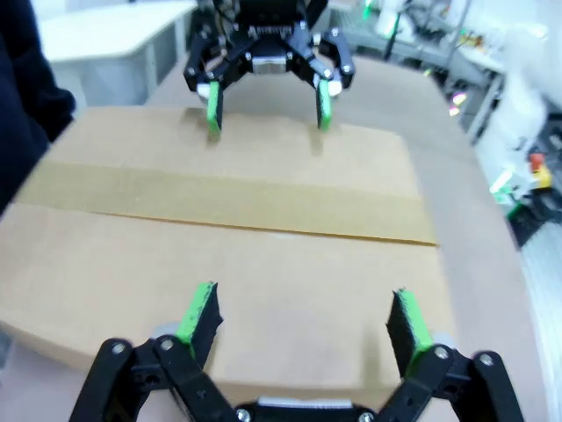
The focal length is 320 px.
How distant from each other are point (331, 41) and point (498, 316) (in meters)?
0.354

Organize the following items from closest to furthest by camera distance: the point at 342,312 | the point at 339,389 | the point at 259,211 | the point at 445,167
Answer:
the point at 339,389 < the point at 342,312 < the point at 259,211 < the point at 445,167

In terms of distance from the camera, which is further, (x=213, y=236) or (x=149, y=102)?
(x=149, y=102)

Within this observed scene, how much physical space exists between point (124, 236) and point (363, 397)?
186 mm

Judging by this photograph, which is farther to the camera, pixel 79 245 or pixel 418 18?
pixel 418 18

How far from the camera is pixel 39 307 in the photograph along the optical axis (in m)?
0.153

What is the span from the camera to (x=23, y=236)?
185 millimetres

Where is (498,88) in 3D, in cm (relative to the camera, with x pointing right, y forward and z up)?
(119.5, 136.1, 70.0)

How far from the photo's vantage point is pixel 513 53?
448 mm

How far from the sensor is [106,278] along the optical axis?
0.583 feet

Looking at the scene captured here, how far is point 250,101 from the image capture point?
0.518 m

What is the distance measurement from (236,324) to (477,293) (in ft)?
0.977

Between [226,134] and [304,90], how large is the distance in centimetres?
33.4

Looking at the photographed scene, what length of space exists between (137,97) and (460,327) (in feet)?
3.788

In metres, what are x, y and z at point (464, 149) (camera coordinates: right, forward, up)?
(0.333, 0.503, 0.119)

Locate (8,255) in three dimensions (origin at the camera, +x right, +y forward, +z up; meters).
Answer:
(-0.201, 0.171, -0.029)

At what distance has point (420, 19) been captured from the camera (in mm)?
1739

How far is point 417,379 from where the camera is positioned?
0.080 m

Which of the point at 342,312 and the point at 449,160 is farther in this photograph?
the point at 449,160

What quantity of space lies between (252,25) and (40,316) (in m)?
0.299

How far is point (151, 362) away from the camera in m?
0.090

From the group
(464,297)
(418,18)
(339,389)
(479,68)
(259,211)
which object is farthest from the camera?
(418,18)

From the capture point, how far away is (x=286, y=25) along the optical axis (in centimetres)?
27.2
